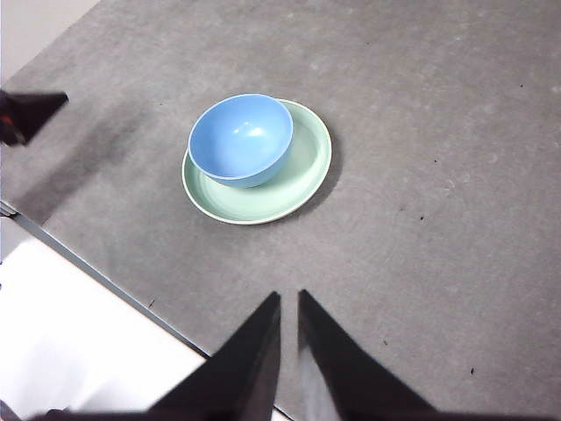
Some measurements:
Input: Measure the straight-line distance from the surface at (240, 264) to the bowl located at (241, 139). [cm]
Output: 17.5 centimetres
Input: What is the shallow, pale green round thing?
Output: It is a plate.
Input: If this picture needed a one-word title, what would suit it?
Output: Tableware
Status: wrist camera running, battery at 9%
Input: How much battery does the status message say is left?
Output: The battery is at 9%.
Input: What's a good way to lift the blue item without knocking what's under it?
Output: Grip its rim, lift straight up
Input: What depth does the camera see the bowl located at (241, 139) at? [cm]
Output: 54.0 centimetres
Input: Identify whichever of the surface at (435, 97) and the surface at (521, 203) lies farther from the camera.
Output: the surface at (435, 97)
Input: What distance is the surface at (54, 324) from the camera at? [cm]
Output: 47.6 centimetres
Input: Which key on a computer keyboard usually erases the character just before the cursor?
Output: The Backspace key
